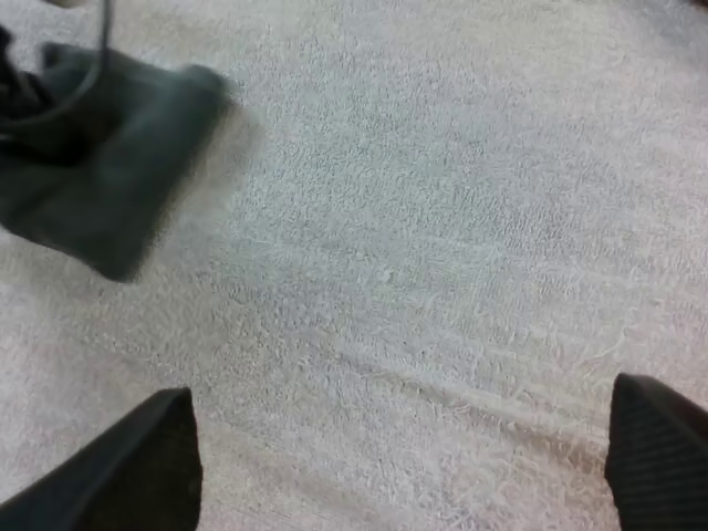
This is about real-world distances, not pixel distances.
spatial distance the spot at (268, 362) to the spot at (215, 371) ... 35 mm.
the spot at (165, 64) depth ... 493 mm.
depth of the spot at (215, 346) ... 413 mm.
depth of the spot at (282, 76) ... 457 mm.
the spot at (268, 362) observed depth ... 399 mm.
